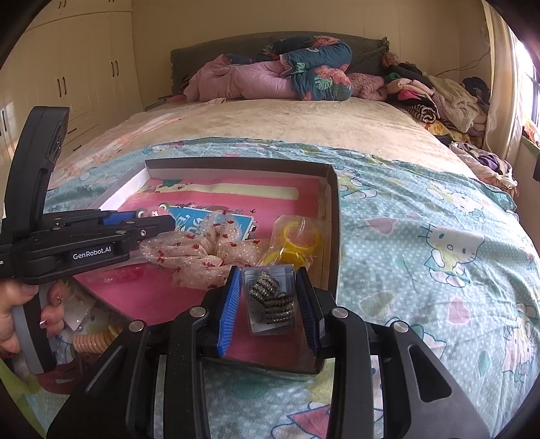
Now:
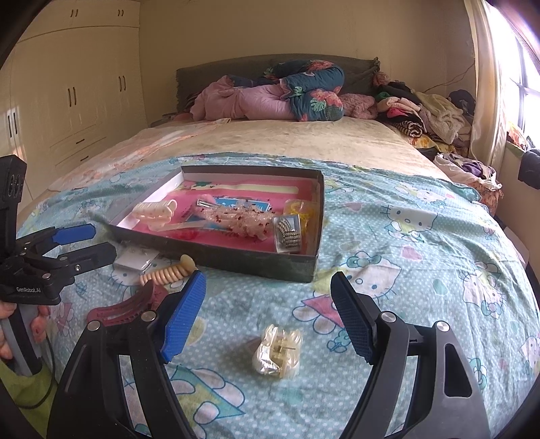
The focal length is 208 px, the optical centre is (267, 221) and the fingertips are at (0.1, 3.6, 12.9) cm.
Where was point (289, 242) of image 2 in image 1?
[274, 317]
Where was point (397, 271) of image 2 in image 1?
[441, 350]
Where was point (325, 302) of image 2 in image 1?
[325, 422]
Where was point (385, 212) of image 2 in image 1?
[424, 236]
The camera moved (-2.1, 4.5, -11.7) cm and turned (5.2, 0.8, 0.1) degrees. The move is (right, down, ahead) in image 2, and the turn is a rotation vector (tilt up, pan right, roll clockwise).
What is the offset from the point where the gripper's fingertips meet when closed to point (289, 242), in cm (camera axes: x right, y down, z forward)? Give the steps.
In image 1: (274, 317)
Lens distortion: small
With the camera's turn undone = (274, 317) rotated by (-5.2, -0.8, -0.1) degrees = (272, 341)
Disparity in y = 341 - 242 = 99 px
Pixels from centre = 341 - 221 = 120 px
Depth = (focal length × move down - pixels from centre × move ahead) / disparity = (208 × 4.5 - 120 × (-11.7)) / 99 = (936 - (-1404)) / 99 = 2340 / 99 = 23.6 cm
Right of the camera = (x - centre x) × depth / focal length = (289 - 267) × 23.6 / 208 = 2.5 cm
Down from the camera = (y - centre y) × depth / focal length = (242 - 221) × 23.6 / 208 = 2.4 cm
From the fingertips = (right, down, depth) - fingertips = (2.5, 2.4, 23.6) - (0.1, 3.6, 12.9) = (2.4, -1.2, 10.7) cm
Is that point where the fingertips would close? no
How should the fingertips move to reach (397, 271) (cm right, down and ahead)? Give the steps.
In image 1: (441, 350)
Lens distortion: too large to triangulate
Depth by eye ≈ 19.8 cm
Right of the camera ≈ 14.8 cm
Down from the camera ≈ 5.7 cm
From the fingertips = (right, down, depth) - fingertips = (14.8, 5.7, 19.8) - (0.1, 3.6, 12.9) = (14.7, 2.1, 6.9) cm
Is that point where the fingertips would close? no
